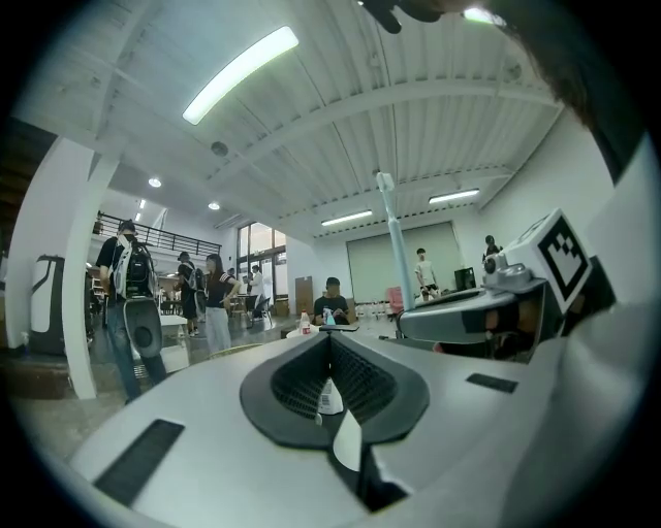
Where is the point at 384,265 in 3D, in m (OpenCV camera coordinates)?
(1.709, 0.189, 4.591)

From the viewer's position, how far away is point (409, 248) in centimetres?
438.7

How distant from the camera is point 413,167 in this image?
225.7cm

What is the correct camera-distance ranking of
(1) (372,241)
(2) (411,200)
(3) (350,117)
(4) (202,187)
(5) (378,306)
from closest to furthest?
(3) (350,117)
(4) (202,187)
(2) (411,200)
(5) (378,306)
(1) (372,241)

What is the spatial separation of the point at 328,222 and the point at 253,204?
1635mm

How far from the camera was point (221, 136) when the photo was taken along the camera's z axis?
1.347 meters

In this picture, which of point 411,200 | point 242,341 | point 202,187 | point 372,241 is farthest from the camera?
point 372,241

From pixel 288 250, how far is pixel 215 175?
388.6cm

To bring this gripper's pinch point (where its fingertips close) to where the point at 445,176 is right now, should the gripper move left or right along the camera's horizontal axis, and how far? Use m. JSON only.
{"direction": "right", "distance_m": 2.255}

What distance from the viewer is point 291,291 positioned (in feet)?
17.388

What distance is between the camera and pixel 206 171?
1.799m

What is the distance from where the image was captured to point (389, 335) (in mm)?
2770

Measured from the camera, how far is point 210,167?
1.749 metres

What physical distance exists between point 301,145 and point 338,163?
2.093 ft

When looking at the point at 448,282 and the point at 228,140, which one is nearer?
the point at 228,140

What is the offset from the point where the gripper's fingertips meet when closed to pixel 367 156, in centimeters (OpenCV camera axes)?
(56.1, -158.3, 191.4)

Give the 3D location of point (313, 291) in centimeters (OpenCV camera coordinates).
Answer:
(-50.3, 106.0, 506.1)

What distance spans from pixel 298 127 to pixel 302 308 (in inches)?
184.79

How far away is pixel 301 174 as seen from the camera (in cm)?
231.5

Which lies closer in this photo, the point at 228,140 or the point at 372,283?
the point at 228,140

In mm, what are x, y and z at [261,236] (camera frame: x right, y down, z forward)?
(-2496, -850, 5526)

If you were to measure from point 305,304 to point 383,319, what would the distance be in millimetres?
2446

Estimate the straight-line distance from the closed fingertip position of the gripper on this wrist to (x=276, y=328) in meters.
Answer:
3.632

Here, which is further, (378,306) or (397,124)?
(378,306)

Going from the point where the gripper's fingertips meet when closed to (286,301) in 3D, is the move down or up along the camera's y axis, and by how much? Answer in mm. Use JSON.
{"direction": "down", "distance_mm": 1426}

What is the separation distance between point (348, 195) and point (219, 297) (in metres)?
2.832

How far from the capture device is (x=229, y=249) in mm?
5712
